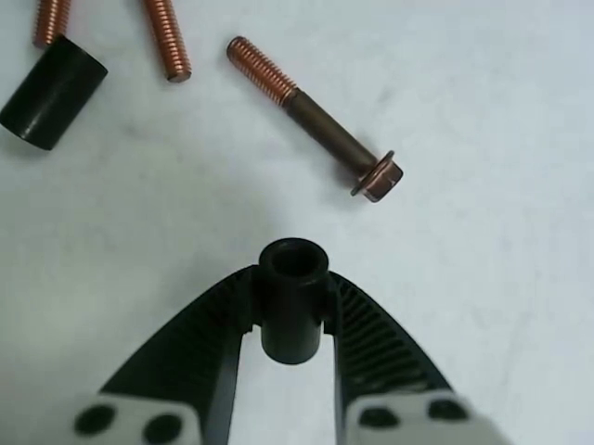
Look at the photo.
[request] Please report how much more distance separates the camera from the loose bolt at column 316, row 121 than from the held sleeve at column 295, row 279. Reply in plain English.
[reply] By about 24 millimetres.
[request] what depth is the point at column 286, row 130 at
Reply in plain English.
[reply] Approximately 149 millimetres.
[request] Find the distance between the point at column 558, row 187 and the camera. Reply in plain English.
[reply] About 158 millimetres from the camera.
[request] Let me check the distance from the loose bolt at column 316, row 121 to the held sleeve at column 295, row 279. Reply in plain English.
[reply] About 55 millimetres.
[request] Estimate the distance that separates the point at column 558, row 187 and the point at column 286, row 130. Reply in plain English.
[reply] About 104 millimetres, straight-line.
